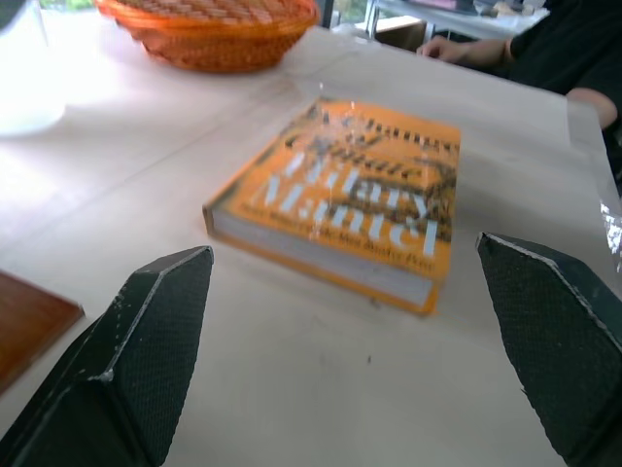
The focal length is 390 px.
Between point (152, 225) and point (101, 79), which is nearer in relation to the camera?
point (152, 225)

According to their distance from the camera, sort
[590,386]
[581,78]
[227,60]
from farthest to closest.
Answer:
[581,78] → [227,60] → [590,386]

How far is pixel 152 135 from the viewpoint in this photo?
322mm

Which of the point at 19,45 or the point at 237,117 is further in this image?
the point at 237,117

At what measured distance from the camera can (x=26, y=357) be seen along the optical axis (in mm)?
157

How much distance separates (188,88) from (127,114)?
86mm

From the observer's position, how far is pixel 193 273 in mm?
85

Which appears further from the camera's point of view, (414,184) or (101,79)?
(101,79)

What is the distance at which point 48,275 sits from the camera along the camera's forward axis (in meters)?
0.197

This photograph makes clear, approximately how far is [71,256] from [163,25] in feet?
0.877

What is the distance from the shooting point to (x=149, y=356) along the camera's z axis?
0.215 ft

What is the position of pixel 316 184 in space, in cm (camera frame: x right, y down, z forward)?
(0.3, -3.4, 25.9)

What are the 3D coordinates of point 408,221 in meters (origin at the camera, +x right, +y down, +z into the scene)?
(0.061, -0.008, 0.239)

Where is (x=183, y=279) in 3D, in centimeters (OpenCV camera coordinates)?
(-2.7, 0.9, 8.0)

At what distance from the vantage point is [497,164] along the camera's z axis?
37.7 centimetres

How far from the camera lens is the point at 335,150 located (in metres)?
0.300

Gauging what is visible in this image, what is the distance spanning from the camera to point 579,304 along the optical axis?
64mm

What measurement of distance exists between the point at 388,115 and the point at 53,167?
280mm

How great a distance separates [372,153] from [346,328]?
0.513ft

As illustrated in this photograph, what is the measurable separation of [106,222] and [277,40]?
292mm

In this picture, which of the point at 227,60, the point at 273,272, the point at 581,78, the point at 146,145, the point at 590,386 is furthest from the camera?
the point at 581,78

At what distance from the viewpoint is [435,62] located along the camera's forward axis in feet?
2.105
